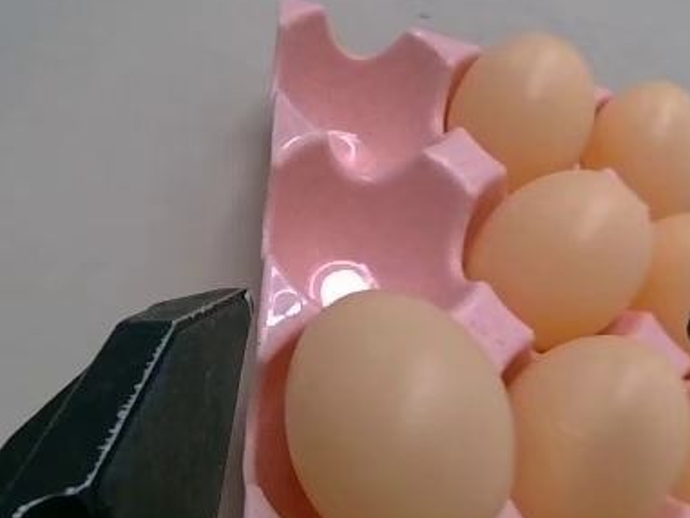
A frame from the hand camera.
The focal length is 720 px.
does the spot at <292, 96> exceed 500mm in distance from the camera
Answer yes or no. No
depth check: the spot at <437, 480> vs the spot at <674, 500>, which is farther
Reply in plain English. The spot at <674, 500> is the farther one.
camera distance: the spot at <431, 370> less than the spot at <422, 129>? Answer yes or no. Yes
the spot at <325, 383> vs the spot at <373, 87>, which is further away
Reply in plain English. That would be the spot at <373, 87>.
